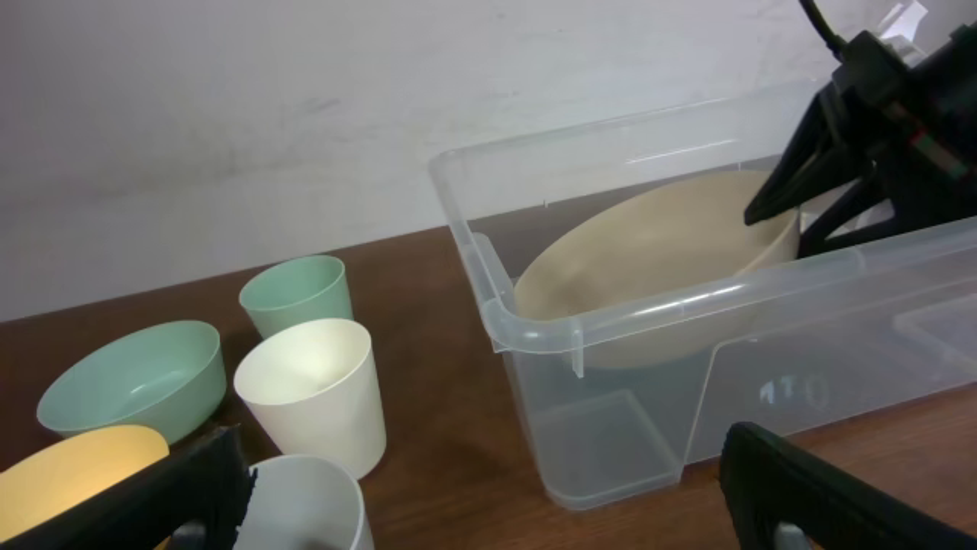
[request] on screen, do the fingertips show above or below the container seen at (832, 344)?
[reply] below
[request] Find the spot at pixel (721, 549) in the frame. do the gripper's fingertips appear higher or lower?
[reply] higher
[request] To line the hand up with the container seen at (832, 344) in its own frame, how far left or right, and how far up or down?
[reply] right by 17.1 centimeters and down by 6.6 centimeters
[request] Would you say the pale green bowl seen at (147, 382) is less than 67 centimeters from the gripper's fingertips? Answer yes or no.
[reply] yes
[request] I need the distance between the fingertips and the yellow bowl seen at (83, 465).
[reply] 33.5 centimeters
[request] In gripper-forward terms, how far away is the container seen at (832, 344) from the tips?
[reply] 13.4 centimeters
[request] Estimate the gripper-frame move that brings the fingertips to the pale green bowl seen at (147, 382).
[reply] left by 28.9 centimeters, down by 19.2 centimeters and forward by 26.2 centimeters
